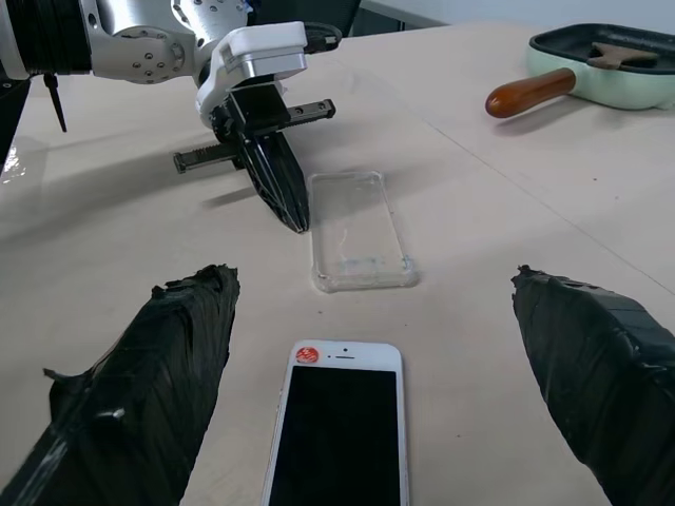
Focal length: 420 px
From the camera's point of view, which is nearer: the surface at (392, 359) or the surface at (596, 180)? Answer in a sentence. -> The nearer one is the surface at (392, 359).
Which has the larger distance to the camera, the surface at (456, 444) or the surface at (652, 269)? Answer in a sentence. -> I think the surface at (652, 269).
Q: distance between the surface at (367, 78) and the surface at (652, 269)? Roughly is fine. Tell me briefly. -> roughly 361 millimeters
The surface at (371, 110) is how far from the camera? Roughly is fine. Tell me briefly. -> 422 millimeters or so.
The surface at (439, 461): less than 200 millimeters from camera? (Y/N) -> Y
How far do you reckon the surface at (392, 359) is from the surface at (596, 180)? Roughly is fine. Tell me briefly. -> Best guess: 234 millimeters.
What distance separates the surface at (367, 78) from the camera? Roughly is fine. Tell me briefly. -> Depth: 491 millimeters.
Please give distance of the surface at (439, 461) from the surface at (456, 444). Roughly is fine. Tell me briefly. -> About 10 millimeters, straight-line.
